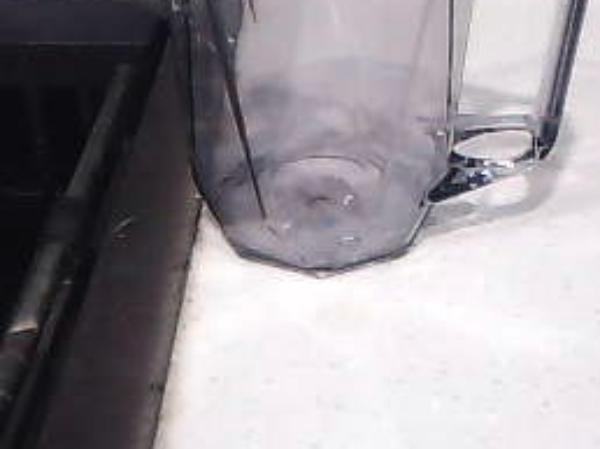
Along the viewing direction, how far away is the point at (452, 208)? 30.1 centimeters
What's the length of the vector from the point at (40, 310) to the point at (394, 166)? 9.7 centimeters
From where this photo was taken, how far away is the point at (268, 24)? 23.2 centimeters
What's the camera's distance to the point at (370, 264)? 28.0 centimeters
